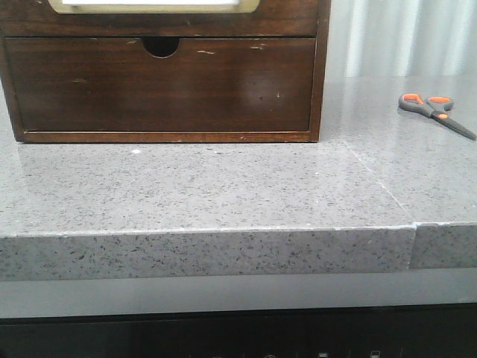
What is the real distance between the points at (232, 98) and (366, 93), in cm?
67.6
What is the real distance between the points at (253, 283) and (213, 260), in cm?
5.1
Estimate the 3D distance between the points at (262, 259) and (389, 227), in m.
0.093
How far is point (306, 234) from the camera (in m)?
0.260
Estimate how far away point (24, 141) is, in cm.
41.8
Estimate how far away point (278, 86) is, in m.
0.396
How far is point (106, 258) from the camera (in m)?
0.263
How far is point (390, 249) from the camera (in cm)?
26.6
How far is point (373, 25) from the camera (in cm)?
91.4
